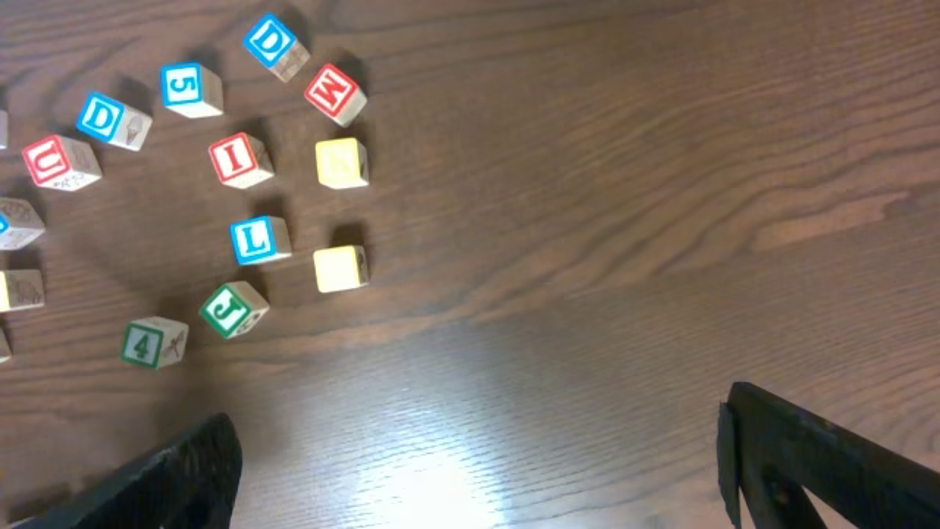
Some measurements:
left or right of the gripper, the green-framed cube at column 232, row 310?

left

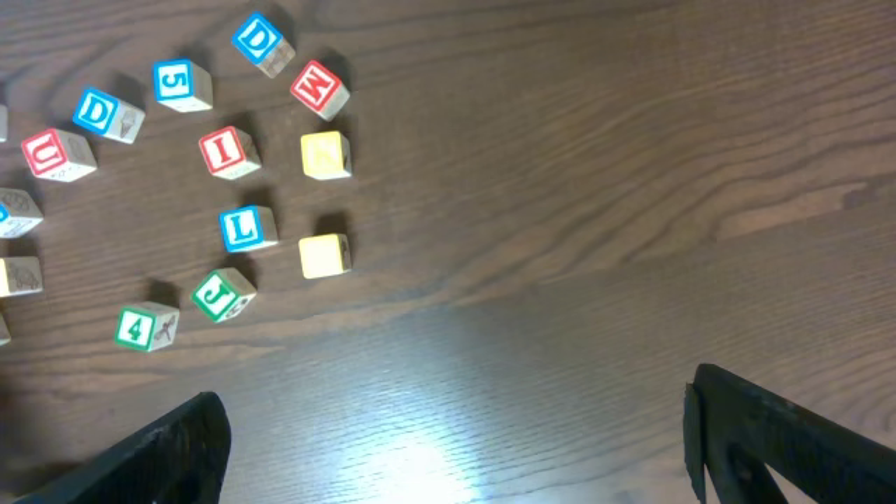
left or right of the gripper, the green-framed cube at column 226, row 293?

left

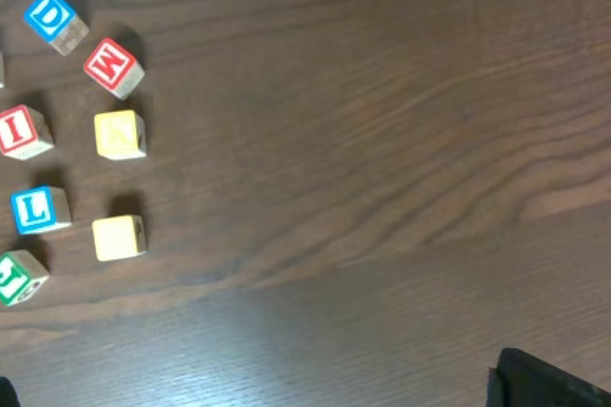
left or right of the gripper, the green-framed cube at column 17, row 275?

left

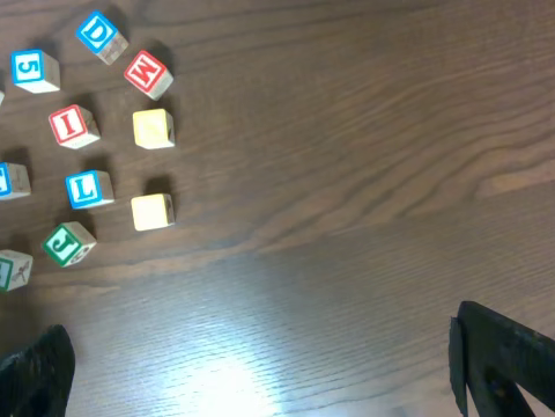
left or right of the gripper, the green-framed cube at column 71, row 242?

left

